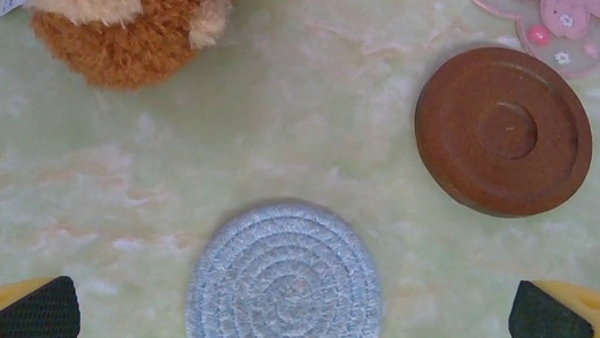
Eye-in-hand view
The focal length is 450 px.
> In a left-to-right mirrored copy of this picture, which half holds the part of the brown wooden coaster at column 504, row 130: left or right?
left
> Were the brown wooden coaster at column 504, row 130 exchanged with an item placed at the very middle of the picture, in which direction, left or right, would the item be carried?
right
